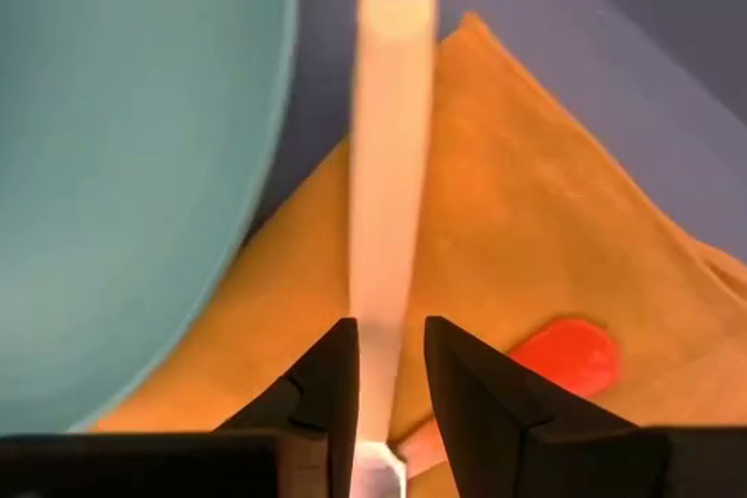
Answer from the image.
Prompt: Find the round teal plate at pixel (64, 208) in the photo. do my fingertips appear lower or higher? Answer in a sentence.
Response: In the photo, the fingertips appear lower than the round teal plate at pixel (64, 208).

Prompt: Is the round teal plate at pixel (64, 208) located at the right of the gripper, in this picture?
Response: no

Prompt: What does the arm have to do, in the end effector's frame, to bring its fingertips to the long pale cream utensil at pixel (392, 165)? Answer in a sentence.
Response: The gripper should go 0.1 cm right, 3.9 cm up and 1.1 cm forward.

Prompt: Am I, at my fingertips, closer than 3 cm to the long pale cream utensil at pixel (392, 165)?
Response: no

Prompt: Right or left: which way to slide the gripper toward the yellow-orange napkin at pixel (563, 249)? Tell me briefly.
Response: Right!

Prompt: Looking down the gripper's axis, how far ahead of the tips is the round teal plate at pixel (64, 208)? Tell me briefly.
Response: 4.3 cm ahead.

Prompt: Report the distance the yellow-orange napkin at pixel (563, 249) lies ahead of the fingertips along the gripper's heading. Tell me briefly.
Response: Approximately 1.0 cm.

